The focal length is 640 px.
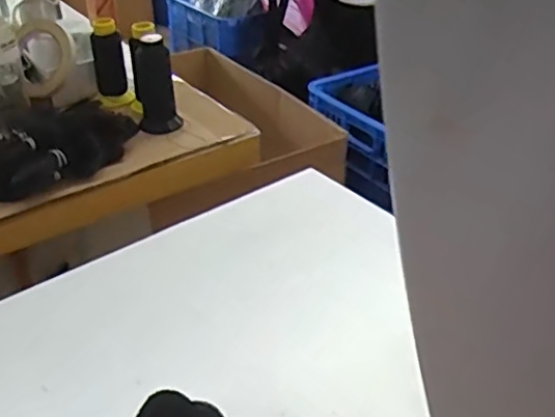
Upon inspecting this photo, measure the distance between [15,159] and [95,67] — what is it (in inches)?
9.76

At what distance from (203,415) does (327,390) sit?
0.559 feet

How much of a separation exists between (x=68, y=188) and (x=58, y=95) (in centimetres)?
21.8

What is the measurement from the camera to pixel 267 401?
551 mm

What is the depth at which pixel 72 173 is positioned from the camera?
73.2cm

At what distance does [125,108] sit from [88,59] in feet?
0.287

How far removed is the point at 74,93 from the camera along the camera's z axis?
0.901 m

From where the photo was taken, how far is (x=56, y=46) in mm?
851

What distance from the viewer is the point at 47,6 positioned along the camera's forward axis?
0.935m

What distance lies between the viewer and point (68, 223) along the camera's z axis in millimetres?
742

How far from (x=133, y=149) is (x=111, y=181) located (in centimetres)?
6.0

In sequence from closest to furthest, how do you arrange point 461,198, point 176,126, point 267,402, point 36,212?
1. point 461,198
2. point 267,402
3. point 36,212
4. point 176,126

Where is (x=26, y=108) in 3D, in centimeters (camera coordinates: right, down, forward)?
(-31.8, -12.7, 79.1)

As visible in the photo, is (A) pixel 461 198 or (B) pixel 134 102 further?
(B) pixel 134 102

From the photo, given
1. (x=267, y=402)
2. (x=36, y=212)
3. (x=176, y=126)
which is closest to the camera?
(x=267, y=402)

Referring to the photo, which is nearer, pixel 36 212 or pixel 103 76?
pixel 36 212

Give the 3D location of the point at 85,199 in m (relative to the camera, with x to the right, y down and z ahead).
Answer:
(-0.227, -0.010, 0.744)

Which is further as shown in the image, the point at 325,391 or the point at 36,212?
the point at 36,212

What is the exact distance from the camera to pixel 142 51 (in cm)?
82.7

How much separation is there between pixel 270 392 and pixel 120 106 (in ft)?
1.656

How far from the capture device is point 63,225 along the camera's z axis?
2.426 ft

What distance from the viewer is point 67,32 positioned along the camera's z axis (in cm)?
87.6

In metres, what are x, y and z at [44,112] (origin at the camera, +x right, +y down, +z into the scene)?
(-0.291, -0.120, 0.780)
